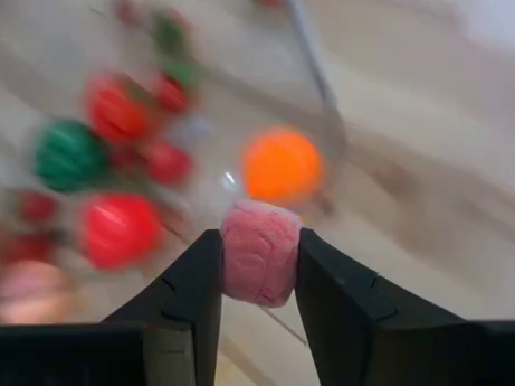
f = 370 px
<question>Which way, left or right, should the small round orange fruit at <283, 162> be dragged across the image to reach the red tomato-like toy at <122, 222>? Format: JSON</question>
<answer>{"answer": "left"}</answer>
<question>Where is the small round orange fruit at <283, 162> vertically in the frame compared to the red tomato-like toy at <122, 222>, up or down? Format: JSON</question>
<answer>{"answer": "up"}</answer>
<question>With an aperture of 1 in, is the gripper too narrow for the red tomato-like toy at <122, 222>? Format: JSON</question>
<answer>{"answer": true}</answer>
